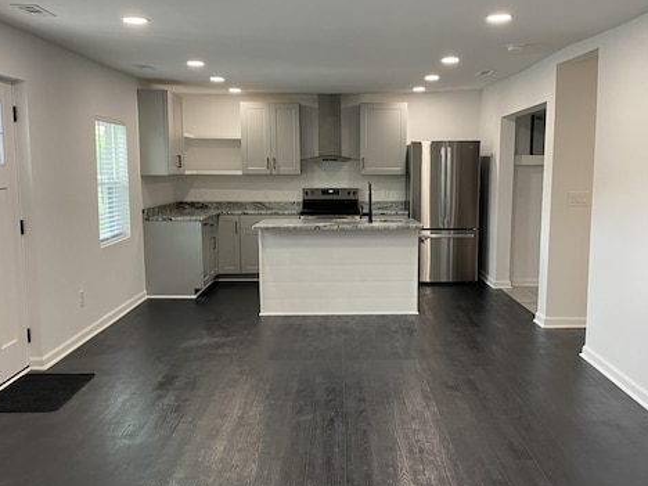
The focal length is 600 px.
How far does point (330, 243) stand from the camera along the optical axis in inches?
240

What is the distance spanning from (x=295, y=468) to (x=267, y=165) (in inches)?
216

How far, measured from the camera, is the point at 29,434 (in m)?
3.38

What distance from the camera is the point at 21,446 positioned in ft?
10.6

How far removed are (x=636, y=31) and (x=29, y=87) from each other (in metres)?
4.12

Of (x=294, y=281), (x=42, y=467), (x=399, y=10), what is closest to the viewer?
(x=42, y=467)

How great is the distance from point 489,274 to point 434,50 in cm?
354

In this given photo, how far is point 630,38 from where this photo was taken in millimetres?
3933

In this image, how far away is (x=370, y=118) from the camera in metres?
7.91

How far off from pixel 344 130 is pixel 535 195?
8.65 ft

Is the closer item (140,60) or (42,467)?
(42,467)

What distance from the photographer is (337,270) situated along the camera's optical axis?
20.1 feet

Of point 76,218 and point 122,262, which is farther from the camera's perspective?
point 122,262

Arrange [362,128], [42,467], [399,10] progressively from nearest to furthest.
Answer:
[42,467] < [399,10] < [362,128]

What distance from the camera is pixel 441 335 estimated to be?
5299 millimetres

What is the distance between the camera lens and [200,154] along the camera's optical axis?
8261mm

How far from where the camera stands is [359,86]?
7.34m

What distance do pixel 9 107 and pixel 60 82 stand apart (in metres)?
0.73

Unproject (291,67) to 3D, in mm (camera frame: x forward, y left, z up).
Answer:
(5785, 305, 1664)

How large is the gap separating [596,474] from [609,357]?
1.59 metres

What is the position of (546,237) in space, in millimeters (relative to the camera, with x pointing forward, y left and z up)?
(5452, -2027, 50)

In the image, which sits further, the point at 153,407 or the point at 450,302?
the point at 450,302

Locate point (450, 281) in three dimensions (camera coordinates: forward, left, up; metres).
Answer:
(7.64, -1.62, -0.49)
